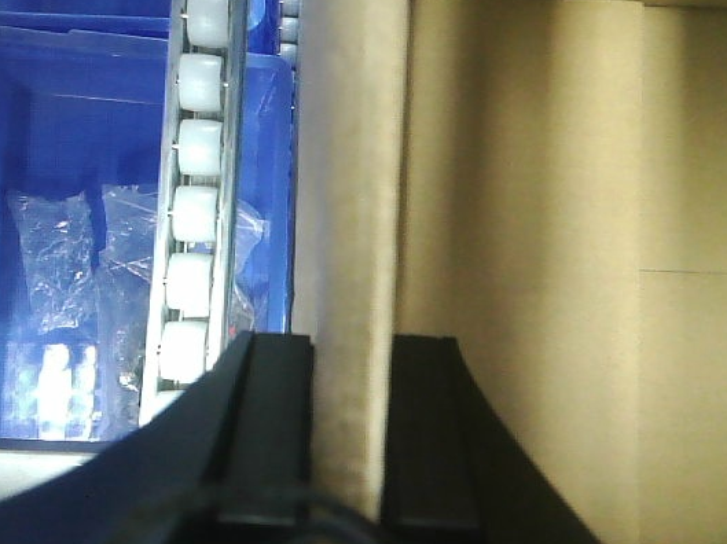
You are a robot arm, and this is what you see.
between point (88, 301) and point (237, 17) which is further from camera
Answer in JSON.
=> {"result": "point (88, 301)"}
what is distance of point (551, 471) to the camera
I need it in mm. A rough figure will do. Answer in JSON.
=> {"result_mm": 329}
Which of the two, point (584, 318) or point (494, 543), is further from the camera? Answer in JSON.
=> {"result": "point (584, 318)"}
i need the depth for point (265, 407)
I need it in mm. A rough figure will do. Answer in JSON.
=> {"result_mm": 96}
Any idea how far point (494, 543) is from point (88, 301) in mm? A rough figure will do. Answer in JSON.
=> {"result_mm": 856}
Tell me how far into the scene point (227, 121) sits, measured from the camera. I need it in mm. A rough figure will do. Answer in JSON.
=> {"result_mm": 371}
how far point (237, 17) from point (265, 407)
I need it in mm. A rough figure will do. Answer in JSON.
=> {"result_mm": 312}
